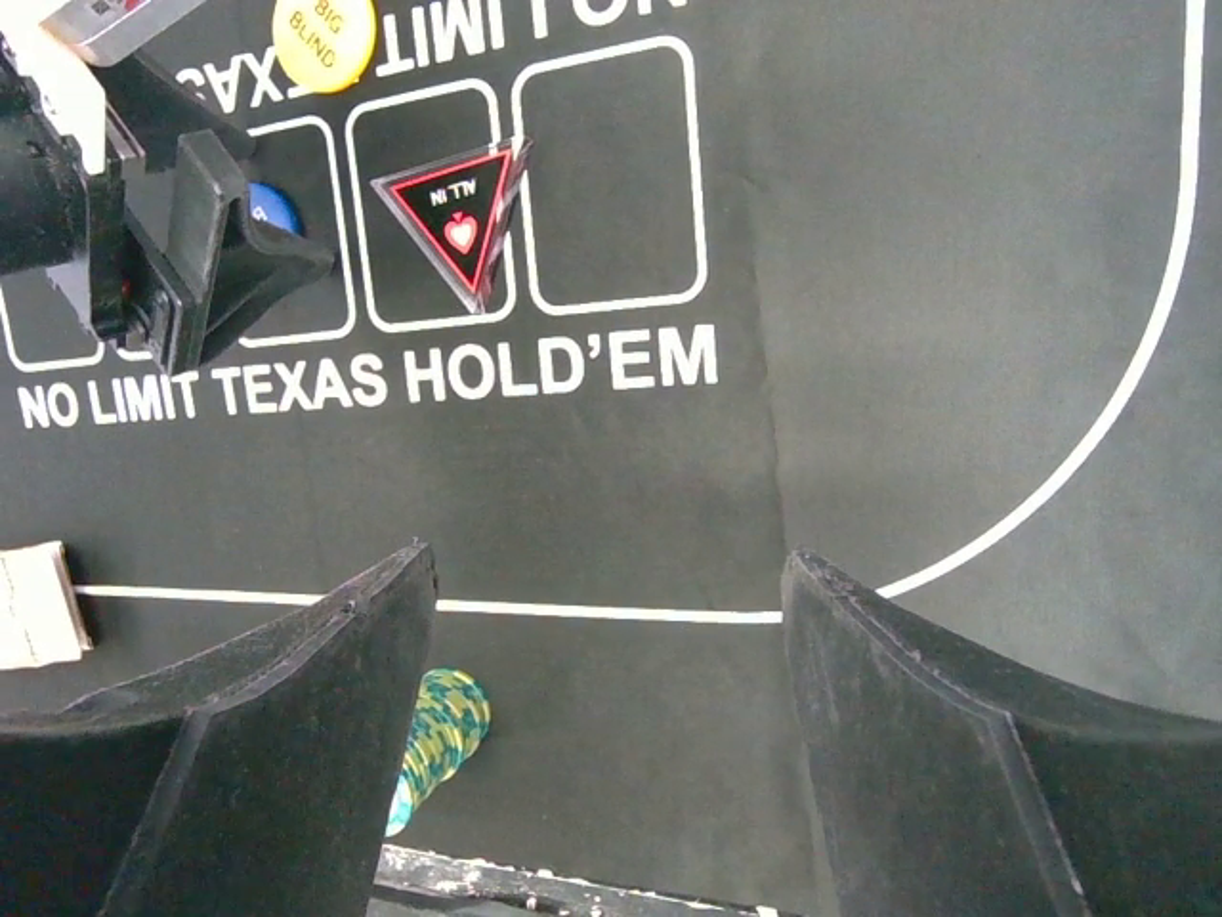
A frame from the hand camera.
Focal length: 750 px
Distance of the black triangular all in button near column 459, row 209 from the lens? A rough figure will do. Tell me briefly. 300 millimeters, roughly.
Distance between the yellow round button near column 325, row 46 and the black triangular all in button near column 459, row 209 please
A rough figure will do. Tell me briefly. Roughly 92 millimeters.
